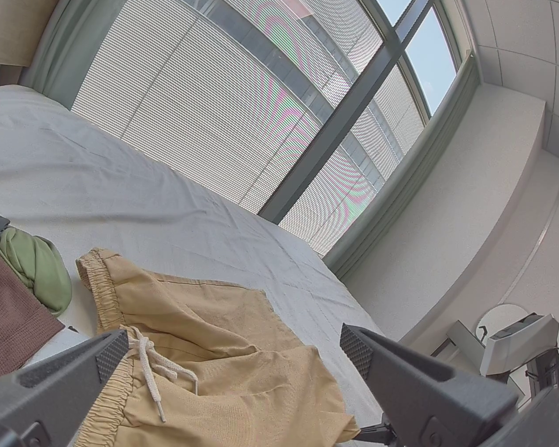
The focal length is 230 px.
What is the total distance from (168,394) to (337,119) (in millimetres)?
1647

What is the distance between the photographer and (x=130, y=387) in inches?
6.22

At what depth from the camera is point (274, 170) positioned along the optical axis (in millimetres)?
1500

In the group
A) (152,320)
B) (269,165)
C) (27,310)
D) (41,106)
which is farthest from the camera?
(269,165)

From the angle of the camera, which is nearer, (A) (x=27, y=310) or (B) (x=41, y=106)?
(A) (x=27, y=310)

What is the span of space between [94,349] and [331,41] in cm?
173.1

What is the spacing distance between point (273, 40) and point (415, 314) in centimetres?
218.4

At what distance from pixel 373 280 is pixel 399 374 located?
2195mm

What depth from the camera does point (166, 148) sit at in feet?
3.460

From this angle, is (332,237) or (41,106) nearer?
(41,106)

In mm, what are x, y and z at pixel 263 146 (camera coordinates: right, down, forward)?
(-90, -471, 1365)

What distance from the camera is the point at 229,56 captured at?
987 millimetres

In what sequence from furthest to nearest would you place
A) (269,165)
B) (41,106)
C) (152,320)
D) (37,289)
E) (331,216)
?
(331,216) → (269,165) → (41,106) → (152,320) → (37,289)

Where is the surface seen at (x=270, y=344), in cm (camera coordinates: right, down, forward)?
(-1.2, 25.0, 44.6)

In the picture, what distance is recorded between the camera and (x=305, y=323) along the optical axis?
639 millimetres

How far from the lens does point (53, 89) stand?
0.551 m

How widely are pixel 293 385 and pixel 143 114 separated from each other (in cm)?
119.4

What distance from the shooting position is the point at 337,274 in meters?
2.061

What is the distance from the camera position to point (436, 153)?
1.980 m

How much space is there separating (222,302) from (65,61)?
1089mm

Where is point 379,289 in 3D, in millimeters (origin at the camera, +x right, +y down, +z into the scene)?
(899, 584, 1979)

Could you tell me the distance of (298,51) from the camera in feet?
3.808

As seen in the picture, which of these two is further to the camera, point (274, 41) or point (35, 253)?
point (274, 41)
